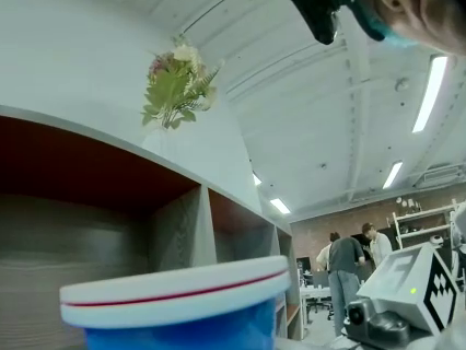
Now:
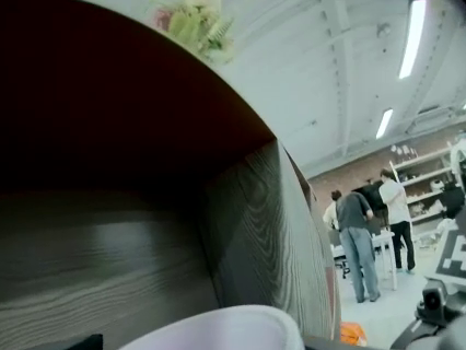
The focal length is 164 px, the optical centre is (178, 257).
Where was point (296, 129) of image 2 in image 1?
[306, 169]
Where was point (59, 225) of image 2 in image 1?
[45, 222]
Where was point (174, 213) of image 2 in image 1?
[129, 228]
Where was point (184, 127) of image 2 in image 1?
[122, 176]
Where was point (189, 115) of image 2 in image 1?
[123, 171]
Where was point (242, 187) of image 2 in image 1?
[175, 218]
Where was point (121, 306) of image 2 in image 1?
[70, 281]
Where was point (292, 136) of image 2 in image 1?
[298, 176]
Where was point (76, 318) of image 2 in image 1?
[40, 279]
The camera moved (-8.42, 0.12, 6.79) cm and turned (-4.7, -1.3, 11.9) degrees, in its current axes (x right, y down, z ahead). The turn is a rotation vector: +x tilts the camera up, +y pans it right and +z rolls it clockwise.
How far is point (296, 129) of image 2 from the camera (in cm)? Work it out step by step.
Match in image 1: (306, 169)
Lens distortion: too large to triangulate
Depth by eye: about 213.1 cm
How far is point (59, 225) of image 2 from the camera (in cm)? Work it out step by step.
Match in image 1: (45, 222)
Lens distortion: too large to triangulate
Depth by eye: about 11.8 cm
